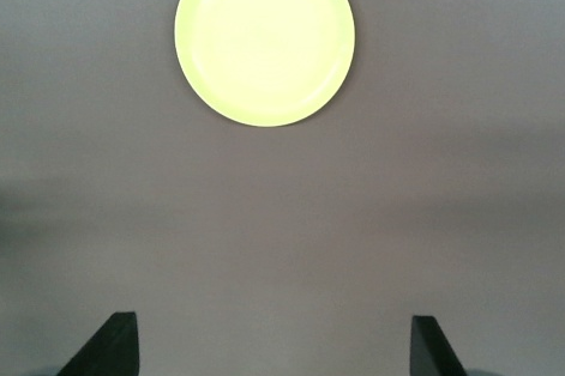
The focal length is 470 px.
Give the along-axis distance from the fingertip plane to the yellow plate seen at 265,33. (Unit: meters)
It's 0.35 m.
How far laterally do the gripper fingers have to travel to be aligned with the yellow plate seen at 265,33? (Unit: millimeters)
Should be 33 mm left.
